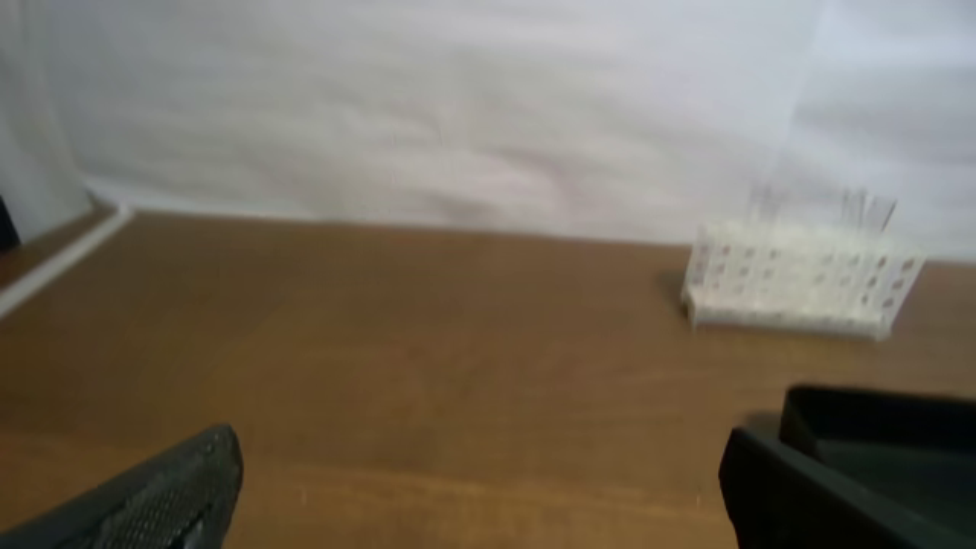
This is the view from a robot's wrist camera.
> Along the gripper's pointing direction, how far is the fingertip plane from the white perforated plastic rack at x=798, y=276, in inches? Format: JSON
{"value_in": 13.0}
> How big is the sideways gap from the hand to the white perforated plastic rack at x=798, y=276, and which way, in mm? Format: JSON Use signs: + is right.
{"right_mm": 277}
